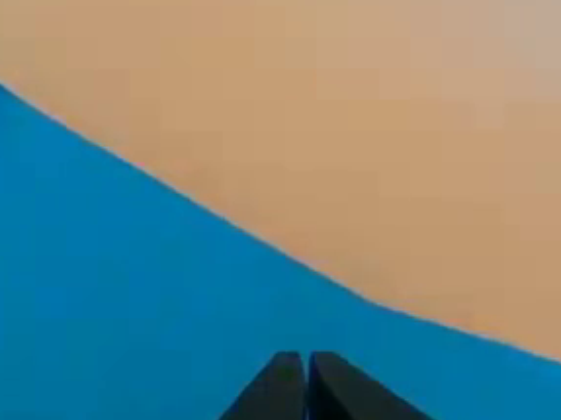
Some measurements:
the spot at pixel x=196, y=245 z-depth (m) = 0.19
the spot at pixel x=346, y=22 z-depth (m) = 0.24
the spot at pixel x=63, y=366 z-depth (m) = 0.17
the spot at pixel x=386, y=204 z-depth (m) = 0.21
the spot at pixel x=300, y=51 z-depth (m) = 0.23
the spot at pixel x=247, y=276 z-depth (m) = 0.19
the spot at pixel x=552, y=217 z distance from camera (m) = 0.23
